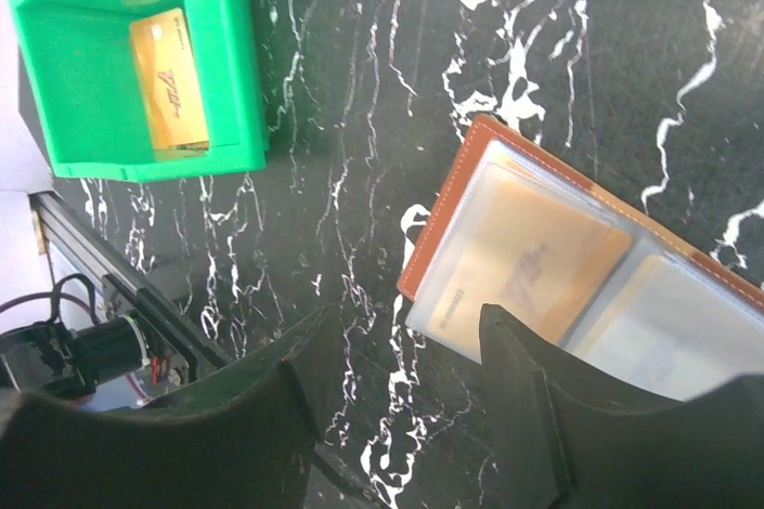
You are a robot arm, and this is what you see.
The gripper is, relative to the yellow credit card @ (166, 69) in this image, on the right.
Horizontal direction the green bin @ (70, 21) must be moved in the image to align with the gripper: right.
